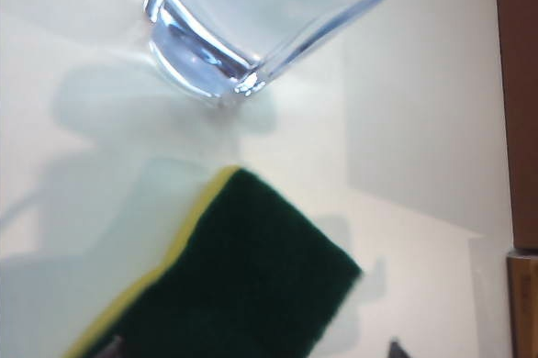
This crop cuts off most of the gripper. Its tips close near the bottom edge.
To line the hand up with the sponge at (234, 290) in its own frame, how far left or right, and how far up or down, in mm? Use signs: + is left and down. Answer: 17, 42
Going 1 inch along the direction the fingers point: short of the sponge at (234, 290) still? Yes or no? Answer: Yes
